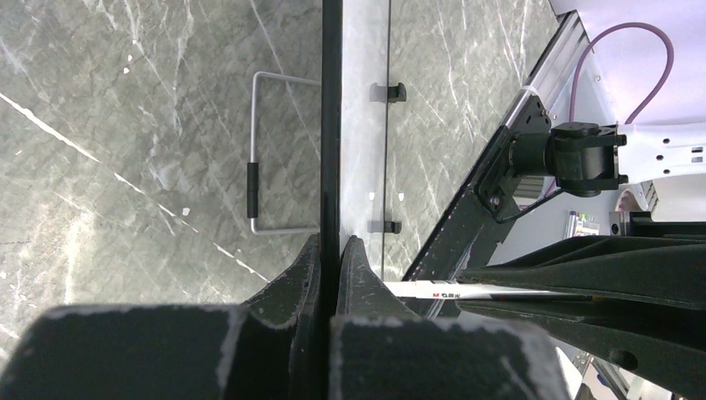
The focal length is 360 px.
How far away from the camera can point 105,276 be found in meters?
0.287

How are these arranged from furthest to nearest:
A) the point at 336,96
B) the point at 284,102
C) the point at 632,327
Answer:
the point at 284,102 > the point at 632,327 > the point at 336,96

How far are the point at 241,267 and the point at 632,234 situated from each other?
304 mm

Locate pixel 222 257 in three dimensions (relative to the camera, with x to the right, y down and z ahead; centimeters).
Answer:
(-12.1, 5.2, 33.6)

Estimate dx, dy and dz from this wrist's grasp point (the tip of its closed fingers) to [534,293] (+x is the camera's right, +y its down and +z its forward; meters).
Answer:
(0.100, 0.030, 0.035)

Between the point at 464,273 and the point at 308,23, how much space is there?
290 mm

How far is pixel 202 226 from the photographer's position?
12.75 inches

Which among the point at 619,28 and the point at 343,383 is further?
the point at 619,28

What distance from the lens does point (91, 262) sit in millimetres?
281

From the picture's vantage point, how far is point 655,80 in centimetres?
63.2

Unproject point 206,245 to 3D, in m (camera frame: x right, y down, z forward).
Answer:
(-0.133, 0.039, 0.327)

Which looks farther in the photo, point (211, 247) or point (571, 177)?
point (571, 177)

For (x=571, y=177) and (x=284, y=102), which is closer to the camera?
(x=284, y=102)

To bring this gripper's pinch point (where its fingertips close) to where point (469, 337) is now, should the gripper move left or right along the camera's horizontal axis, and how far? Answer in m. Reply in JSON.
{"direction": "right", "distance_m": 0.017}

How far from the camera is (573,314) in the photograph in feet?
0.535

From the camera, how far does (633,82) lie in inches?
25.94

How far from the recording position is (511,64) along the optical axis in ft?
1.760

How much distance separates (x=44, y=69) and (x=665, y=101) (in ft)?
2.931

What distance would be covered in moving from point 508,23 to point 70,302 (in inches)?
24.25

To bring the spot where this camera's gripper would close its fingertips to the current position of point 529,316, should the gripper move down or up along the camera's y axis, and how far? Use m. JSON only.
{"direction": "down", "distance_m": 0.038}

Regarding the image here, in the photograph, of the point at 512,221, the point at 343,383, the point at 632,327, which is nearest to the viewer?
the point at 343,383

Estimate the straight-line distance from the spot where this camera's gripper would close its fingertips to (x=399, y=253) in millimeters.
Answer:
313

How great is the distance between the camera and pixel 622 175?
418 mm

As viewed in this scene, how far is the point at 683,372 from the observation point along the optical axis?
0.130 metres

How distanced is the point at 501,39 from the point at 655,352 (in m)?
0.494

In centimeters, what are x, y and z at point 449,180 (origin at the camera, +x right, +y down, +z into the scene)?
(13.3, -3.0, 48.8)

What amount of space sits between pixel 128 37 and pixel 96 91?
4.9 cm
